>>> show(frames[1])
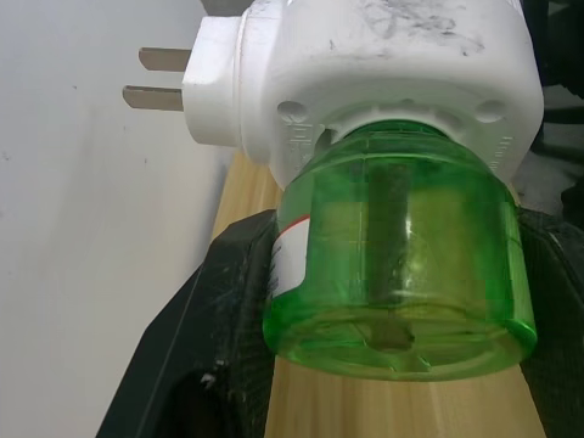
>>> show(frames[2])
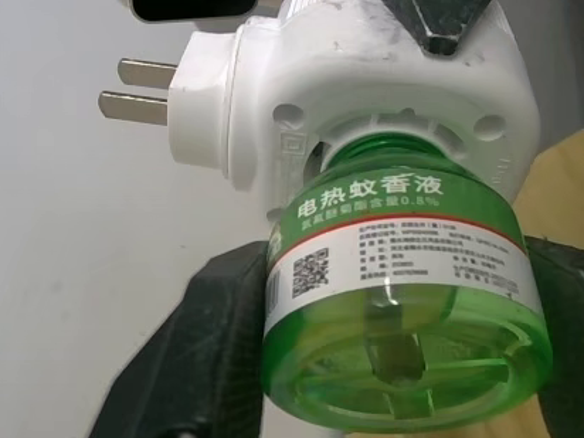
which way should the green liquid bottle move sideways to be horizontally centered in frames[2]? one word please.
Left.
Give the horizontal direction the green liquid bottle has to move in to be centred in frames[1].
Left.
